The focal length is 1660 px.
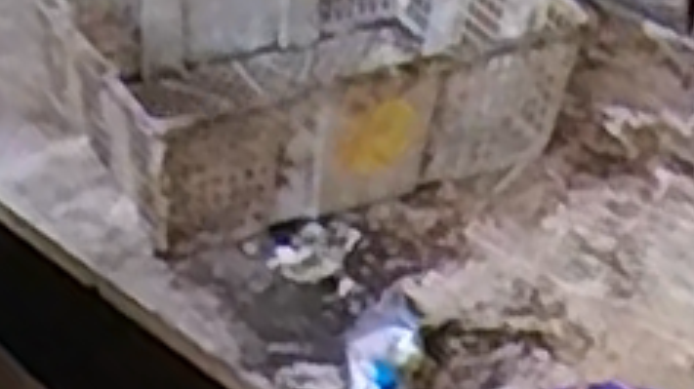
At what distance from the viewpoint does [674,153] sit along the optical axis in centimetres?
172.1

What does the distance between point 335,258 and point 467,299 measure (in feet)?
0.43

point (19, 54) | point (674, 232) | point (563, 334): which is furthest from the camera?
point (19, 54)

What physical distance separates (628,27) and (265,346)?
69.7 centimetres

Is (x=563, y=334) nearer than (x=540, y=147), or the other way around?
(x=563, y=334)

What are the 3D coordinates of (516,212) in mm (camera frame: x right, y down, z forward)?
(165, 17, 1610)

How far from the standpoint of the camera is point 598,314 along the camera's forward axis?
148.3 centimetres

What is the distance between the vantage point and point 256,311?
146.8cm

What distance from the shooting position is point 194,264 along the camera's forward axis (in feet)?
4.92

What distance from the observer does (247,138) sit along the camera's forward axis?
1486 mm

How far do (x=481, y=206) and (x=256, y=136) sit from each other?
254mm

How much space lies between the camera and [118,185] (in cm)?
158.8

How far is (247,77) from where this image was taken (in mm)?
1820

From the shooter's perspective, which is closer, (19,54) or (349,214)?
(349,214)

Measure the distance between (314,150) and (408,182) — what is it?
12.9cm

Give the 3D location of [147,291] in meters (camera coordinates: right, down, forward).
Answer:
(-0.177, 0.086, 1.467)

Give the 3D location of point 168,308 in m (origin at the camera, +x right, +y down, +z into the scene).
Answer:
(-0.157, 0.100, 1.452)

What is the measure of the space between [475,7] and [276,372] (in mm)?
531

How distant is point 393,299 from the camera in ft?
4.64

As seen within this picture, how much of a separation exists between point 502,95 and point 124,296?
42.6 centimetres

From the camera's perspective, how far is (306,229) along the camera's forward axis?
1.55 m

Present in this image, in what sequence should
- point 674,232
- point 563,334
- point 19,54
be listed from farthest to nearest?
point 19,54 → point 674,232 → point 563,334

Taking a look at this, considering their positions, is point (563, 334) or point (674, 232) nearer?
point (563, 334)
